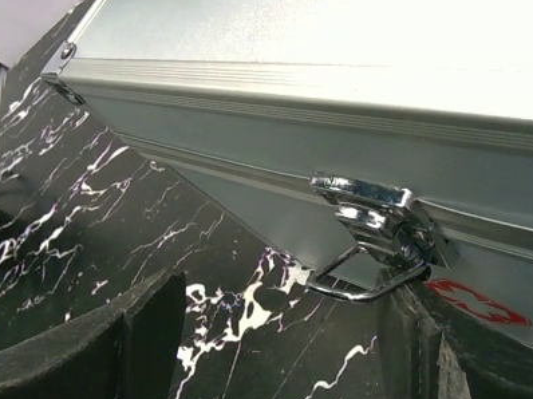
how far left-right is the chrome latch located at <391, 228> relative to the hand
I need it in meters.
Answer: right by 0.028
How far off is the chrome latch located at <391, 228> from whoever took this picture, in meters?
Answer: 0.123
